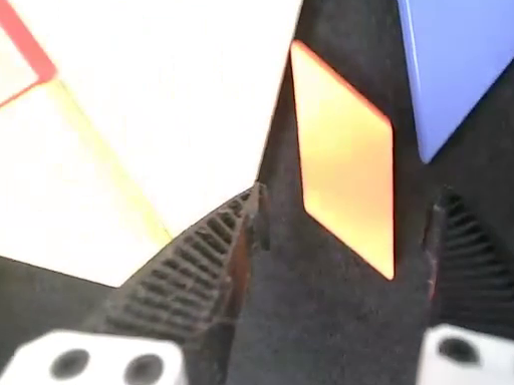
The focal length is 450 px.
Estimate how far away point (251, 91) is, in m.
0.127
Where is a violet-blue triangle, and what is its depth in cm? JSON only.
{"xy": [471, 32], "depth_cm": 11.4}
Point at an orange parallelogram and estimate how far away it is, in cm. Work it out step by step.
Location: (345, 169)
Edge pixels: (300, 164), (392, 156)
Size in the image = sqrt((392 - 300)**2 + (164 - 156)**2) = 92 px
Actual size ~ 2.7 cm
Depth = focal length * actual size / size in the image = 450 * 2.7 / 92 = 13.2 cm
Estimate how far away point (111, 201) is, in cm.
13.9
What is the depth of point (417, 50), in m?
0.116
